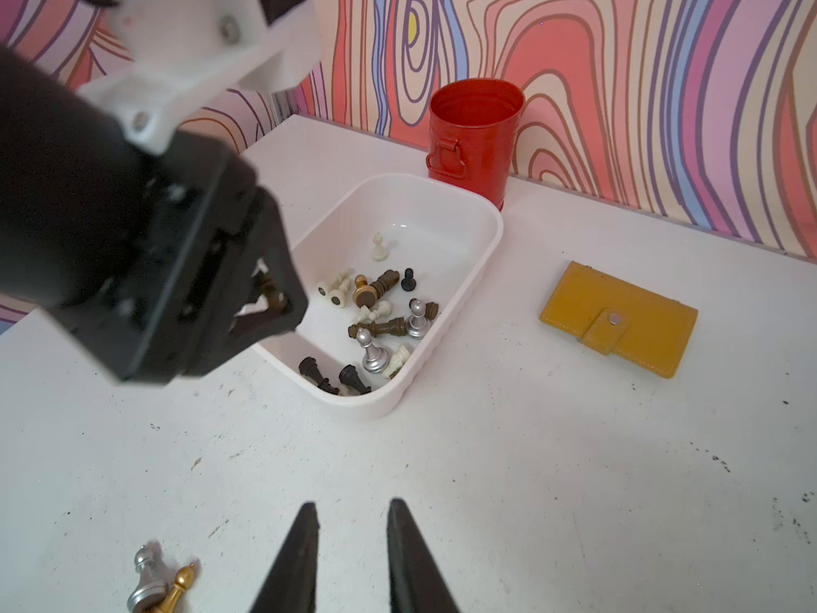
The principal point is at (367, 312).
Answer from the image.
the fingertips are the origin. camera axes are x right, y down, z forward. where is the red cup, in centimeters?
(13.7, -26.7, 32.0)
